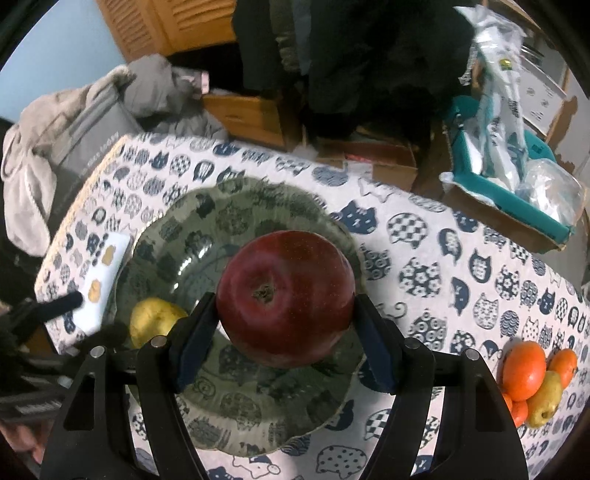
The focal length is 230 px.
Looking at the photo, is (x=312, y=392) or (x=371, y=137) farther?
(x=371, y=137)

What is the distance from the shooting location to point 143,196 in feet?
0.962

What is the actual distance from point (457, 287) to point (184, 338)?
22.4cm

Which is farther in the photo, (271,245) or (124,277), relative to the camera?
(124,277)

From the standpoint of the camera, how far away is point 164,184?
0.961 feet

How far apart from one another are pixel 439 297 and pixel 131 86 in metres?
0.812

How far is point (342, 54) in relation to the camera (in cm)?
27.3

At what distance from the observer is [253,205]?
24.8 cm

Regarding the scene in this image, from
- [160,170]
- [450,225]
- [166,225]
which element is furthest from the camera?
[160,170]

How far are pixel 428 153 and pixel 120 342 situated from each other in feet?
2.019

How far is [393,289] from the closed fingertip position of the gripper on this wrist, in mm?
102

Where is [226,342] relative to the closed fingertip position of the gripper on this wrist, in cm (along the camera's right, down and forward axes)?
(-5.7, 6.1, 6.6)

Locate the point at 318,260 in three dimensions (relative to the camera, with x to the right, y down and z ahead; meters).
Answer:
(0.014, 0.009, 0.094)

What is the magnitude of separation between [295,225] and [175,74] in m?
0.681

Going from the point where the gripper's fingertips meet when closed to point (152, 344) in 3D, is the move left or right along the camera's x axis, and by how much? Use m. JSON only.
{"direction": "left", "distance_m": 0.049}

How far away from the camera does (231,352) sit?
191mm

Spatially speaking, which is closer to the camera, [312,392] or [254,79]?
[312,392]

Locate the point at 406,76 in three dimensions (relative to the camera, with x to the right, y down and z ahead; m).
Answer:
(0.238, -0.317, 0.312)

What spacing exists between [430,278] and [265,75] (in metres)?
0.483

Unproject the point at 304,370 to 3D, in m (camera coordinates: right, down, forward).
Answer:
(0.016, 0.111, 0.170)

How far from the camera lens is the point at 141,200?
292 millimetres

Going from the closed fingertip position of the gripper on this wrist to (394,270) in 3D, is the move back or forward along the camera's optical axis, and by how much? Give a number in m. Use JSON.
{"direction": "forward", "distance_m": 0.053}

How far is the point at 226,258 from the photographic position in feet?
0.782

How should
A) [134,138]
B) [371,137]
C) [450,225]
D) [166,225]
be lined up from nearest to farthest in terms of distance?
[450,225], [166,225], [134,138], [371,137]

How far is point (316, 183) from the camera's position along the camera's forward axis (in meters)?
0.238

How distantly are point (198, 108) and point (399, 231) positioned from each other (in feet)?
2.631

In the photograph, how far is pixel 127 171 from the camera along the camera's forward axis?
316 millimetres
